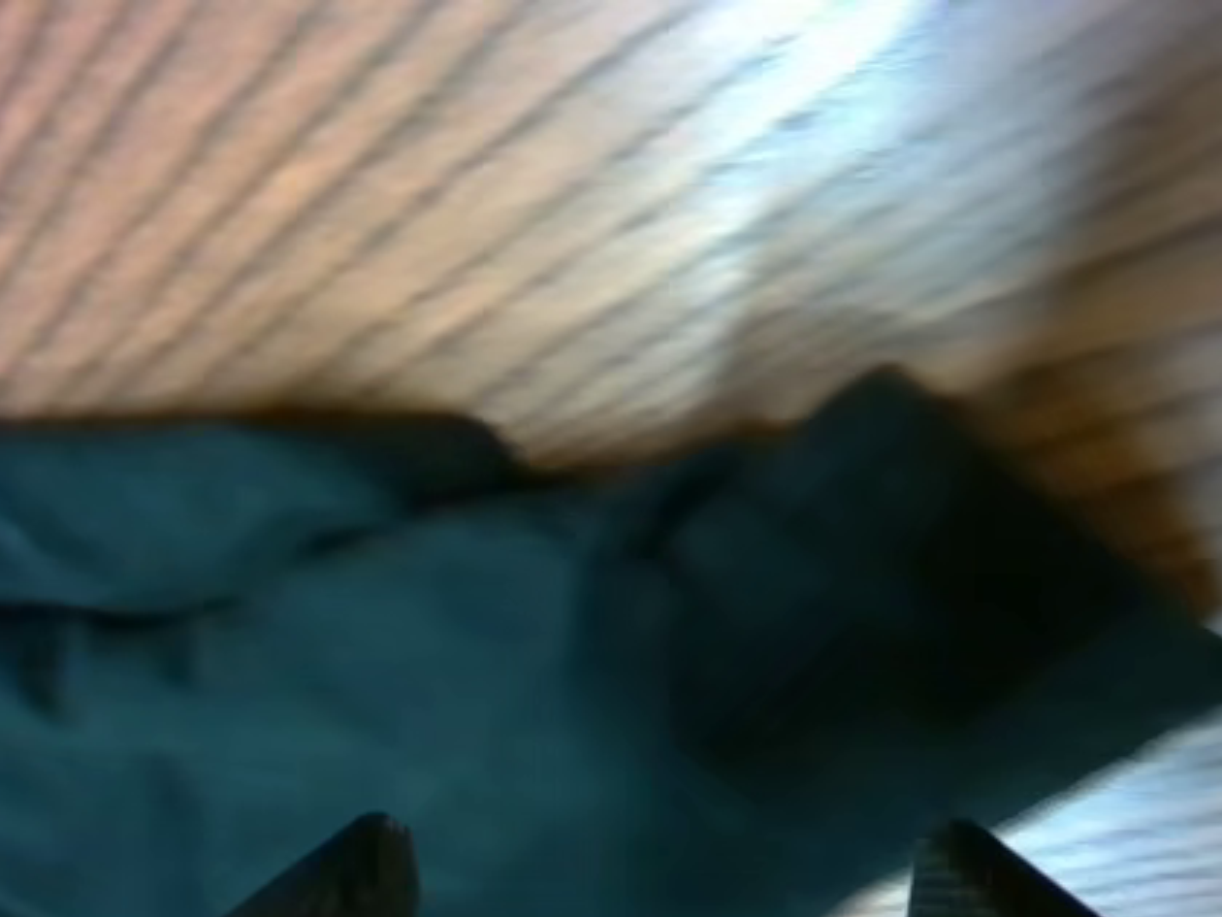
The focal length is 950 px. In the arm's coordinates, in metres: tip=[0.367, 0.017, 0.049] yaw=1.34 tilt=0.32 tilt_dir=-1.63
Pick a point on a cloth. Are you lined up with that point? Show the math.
Cloth: at (321, 671)
Going straight down, the gripper lands at: (771, 604)
Error right in the image ≈ -0.080 m
Error up in the image ≈ -0.028 m
Image right, in the arm's axes = (cos(yaw), sin(yaw)) = (cos(1.34), sin(1.34)) = (0.229, 0.973)
Image up, in the arm's axes = (-sin(yaw), cos(yaw)) = (-0.973, 0.229)
Move = error right × image right + error up × image up = -0.080 × (0.229, 0.973) + (-0.028) × (-0.973, 0.229) = (0.009, -0.084) m
Goal = tip + move = (0.367, 0.017) + (0.009, -0.084) = (0.376, -0.067) m
Length of the move = √(0.009² + (-0.084)²) = 0.084 m
Lined up (within 0.02 m)? 0.084 ≥ 0.02, so no
